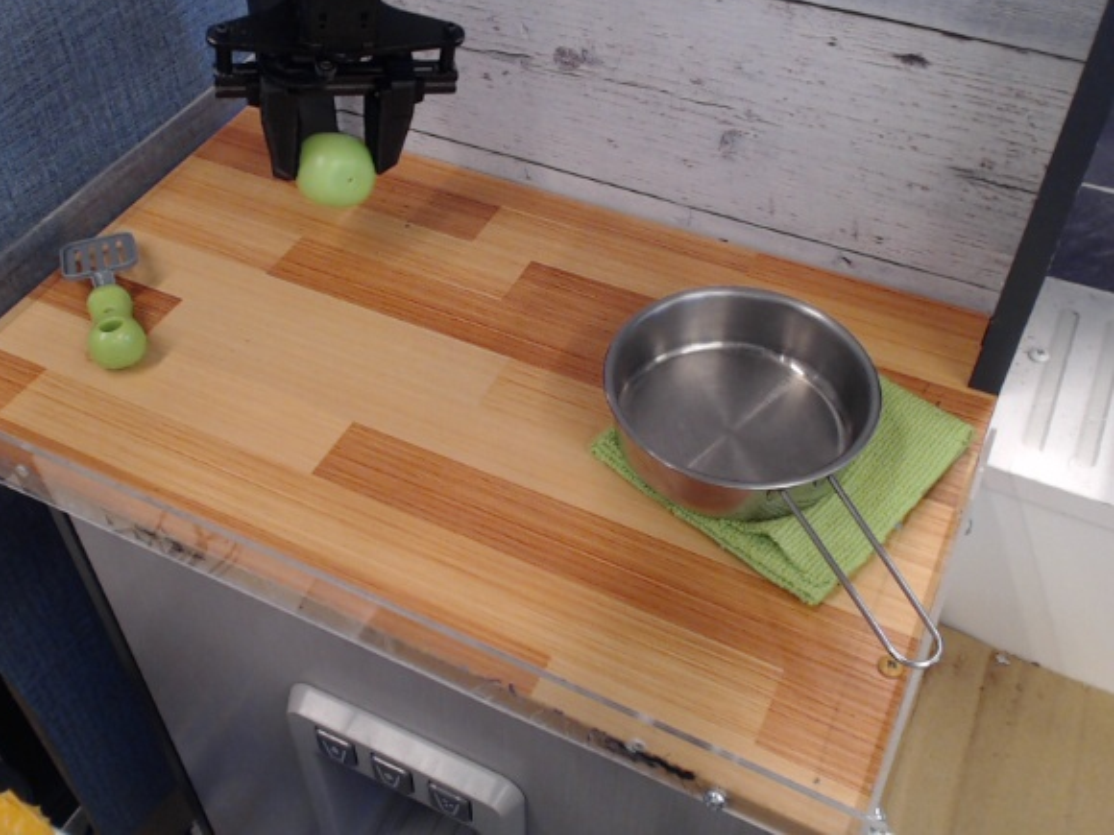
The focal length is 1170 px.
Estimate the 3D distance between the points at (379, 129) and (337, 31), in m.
0.058
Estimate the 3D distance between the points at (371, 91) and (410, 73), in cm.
1.9
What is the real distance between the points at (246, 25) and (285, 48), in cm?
2.0
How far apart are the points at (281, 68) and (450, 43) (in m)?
0.070
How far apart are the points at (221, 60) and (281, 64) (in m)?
0.023
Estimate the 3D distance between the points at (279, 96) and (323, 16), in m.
0.040
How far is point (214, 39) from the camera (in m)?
0.458
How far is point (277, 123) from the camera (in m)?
0.484
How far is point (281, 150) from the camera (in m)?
0.498
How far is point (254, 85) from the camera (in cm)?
47.8
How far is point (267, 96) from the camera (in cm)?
47.2
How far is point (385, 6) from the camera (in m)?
0.487
